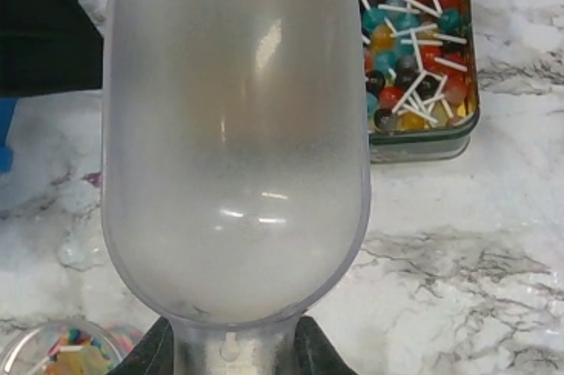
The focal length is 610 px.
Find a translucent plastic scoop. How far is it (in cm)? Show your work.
Pixel: (234, 109)
Endpoints: (108, 247), (358, 247)
Size in pixels = 358 - 108 = 250 px
True size ~ 5.2 cm
Depth = focal length * true size / size in pixels = 610 * 5.2 / 250 = 12.7 cm
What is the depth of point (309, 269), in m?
0.123
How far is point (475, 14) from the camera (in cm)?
37.5
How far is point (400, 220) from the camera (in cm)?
36.5
